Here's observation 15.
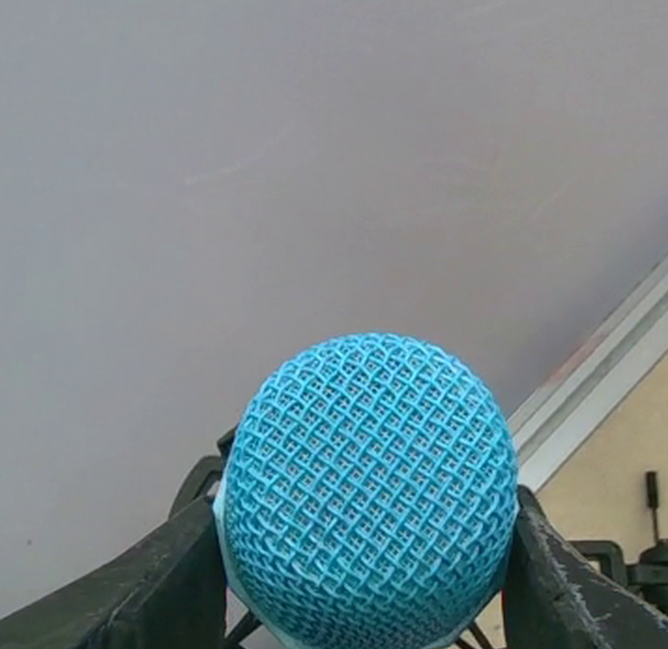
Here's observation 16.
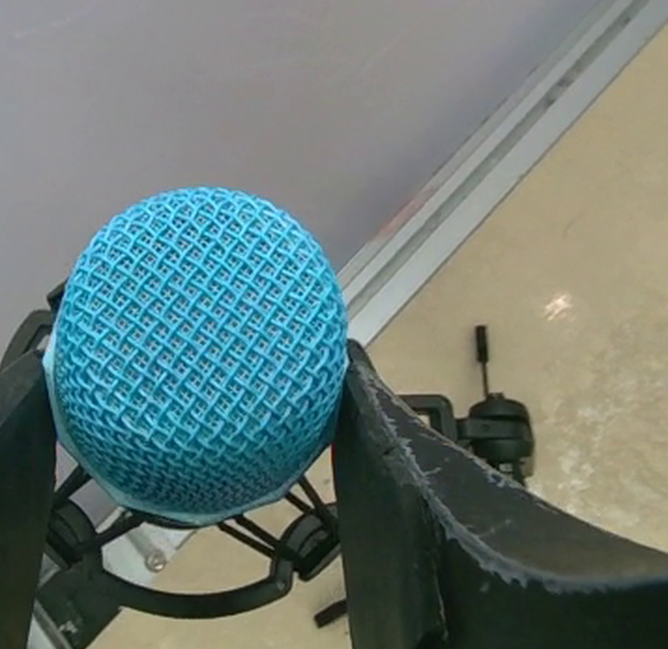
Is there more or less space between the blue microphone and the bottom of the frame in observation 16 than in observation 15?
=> more
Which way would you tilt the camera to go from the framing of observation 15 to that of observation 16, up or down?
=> down
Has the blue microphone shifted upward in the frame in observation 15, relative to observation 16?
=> no
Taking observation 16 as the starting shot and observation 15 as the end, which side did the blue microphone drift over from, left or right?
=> left
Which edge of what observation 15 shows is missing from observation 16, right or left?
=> left
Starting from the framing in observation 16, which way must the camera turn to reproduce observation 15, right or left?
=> left
